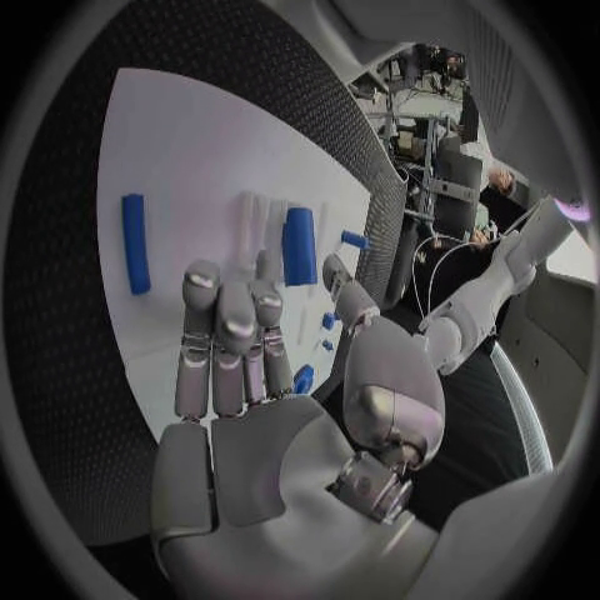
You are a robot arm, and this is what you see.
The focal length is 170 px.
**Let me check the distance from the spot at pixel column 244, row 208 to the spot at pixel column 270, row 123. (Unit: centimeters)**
7.1 cm

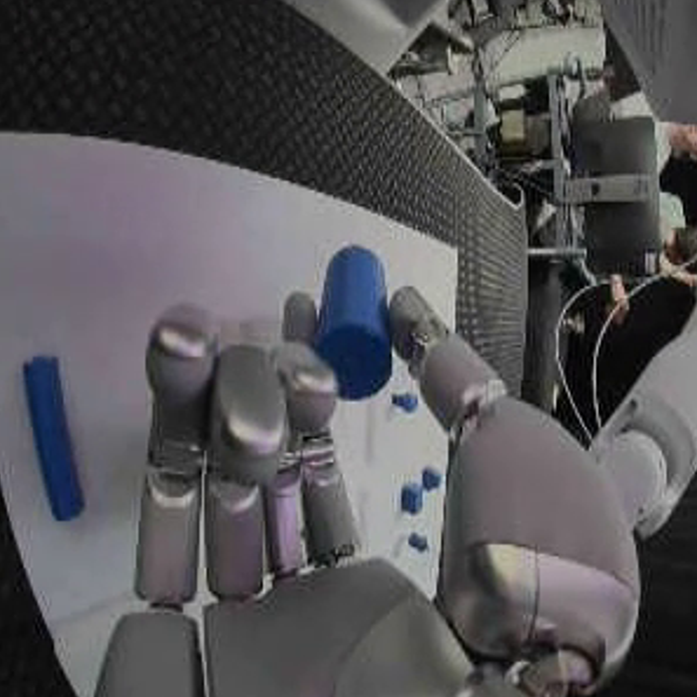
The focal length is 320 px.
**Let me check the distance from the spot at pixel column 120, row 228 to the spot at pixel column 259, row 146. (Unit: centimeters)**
8.7 cm

